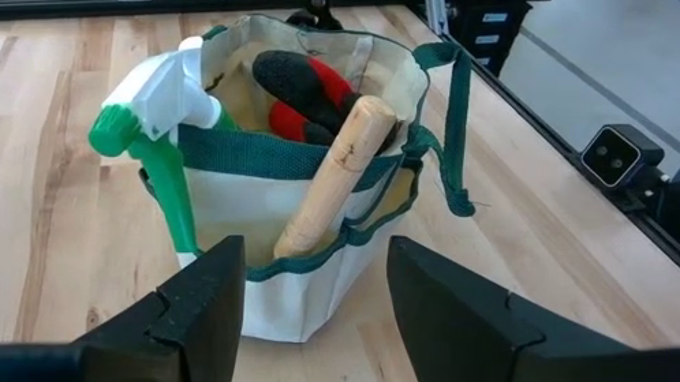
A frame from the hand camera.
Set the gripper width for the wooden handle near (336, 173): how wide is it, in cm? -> About 1.7 centimeters.
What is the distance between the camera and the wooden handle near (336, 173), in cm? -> That's 18.2 centimeters.
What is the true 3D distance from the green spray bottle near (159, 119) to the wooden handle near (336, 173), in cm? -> 7.4 centimeters
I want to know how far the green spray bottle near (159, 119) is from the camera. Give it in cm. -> Around 16.8 centimeters.
